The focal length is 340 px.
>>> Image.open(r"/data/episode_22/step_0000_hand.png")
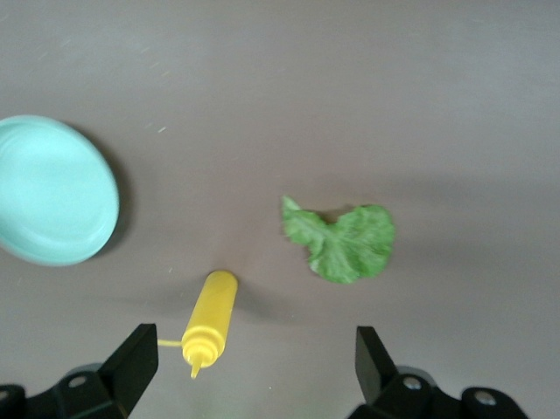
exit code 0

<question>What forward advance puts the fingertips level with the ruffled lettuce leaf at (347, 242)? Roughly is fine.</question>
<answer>The ruffled lettuce leaf at (347, 242): 30 centimeters.</answer>
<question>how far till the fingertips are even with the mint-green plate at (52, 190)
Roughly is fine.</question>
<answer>31 centimeters in the pointing direction.</answer>
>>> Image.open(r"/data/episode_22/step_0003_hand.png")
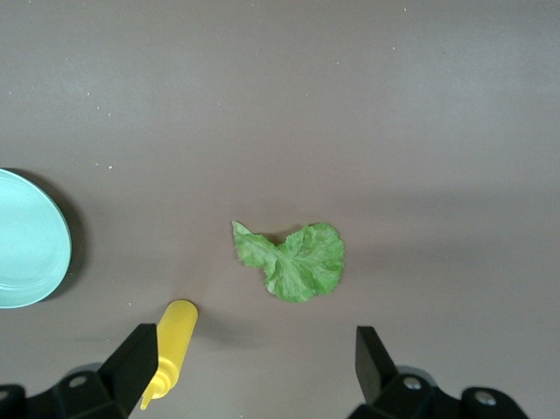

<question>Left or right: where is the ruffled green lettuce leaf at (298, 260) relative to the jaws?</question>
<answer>Should be right.</answer>
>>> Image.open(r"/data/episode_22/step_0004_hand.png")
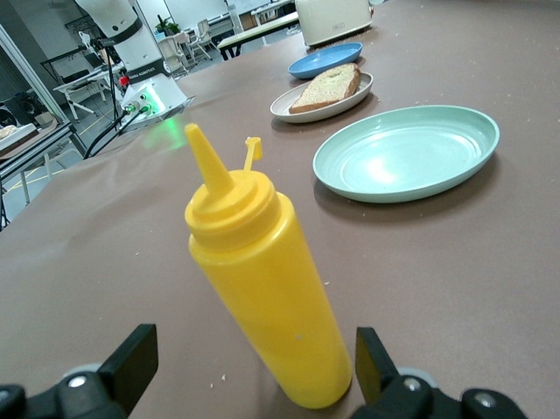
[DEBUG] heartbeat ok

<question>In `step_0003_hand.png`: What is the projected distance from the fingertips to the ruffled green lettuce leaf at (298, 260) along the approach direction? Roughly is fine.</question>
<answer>31 centimeters or so.</answer>
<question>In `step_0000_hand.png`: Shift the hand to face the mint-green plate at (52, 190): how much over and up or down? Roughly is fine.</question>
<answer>Move the gripper 30 centimeters to the left and 5 centimeters up.</answer>
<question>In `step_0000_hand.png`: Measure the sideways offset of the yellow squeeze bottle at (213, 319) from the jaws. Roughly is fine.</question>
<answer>About 7 centimeters to the left.</answer>
